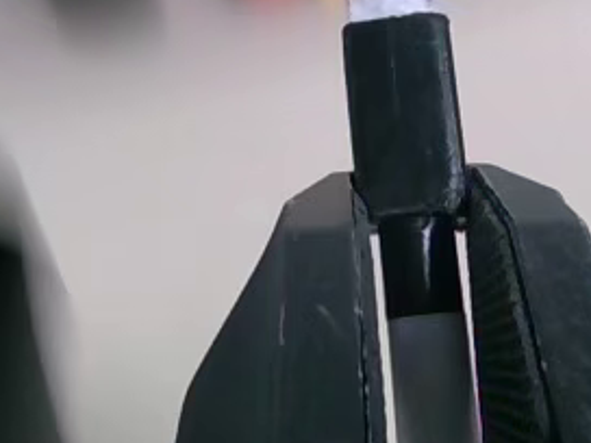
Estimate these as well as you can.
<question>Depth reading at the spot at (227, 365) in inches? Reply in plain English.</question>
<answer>The depth is 2.8 inches.</answer>
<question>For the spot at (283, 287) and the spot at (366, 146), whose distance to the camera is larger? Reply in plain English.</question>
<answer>The spot at (366, 146) lies farther out.</answer>
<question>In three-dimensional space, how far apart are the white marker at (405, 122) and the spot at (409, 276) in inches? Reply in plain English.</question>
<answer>Around 0.7 inches, point to point.</answer>
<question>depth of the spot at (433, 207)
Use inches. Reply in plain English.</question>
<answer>The spot at (433, 207) sits about 3.8 inches away.</answer>
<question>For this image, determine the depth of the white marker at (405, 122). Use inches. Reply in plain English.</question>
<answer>3.9 inches or so.</answer>
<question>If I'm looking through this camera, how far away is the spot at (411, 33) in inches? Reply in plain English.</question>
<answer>4.1 inches, roughly.</answer>
